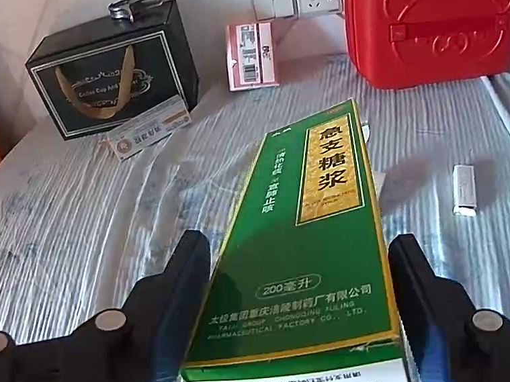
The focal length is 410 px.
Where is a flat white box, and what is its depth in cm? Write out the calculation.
Pixel: (149, 131)
Opposite edges: (110, 149), (187, 107)
Apparent size = sqrt((187 - 110)**2 + (149 - 107)**2) = 88 px
Actual size ~ 14.6 cm
Distance from the camera = focal length * actual size / apparent size = 410 * 14.6 / 88 = 68.0 cm
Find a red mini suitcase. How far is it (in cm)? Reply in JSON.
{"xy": [431, 17], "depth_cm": 58.7}
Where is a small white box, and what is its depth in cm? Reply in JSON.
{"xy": [465, 191], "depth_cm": 49.5}
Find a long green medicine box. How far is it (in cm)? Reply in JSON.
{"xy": [310, 259], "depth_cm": 11.0}
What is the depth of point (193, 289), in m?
0.099
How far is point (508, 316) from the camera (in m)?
0.371
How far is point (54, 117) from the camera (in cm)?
67.4
